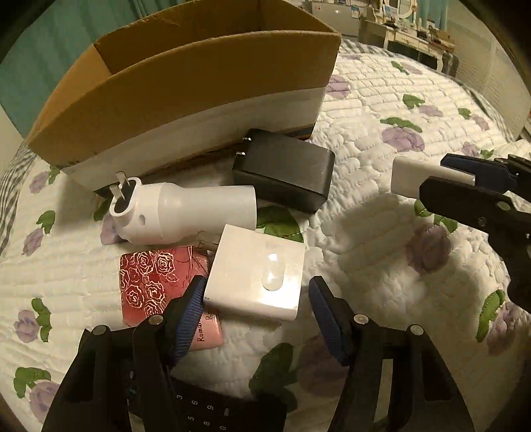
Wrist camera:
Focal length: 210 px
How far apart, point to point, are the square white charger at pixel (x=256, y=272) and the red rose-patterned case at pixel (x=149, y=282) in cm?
7.1
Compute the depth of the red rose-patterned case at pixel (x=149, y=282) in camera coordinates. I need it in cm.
11.6
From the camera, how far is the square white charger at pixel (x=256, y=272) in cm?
10.5
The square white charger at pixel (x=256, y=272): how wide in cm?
4.8
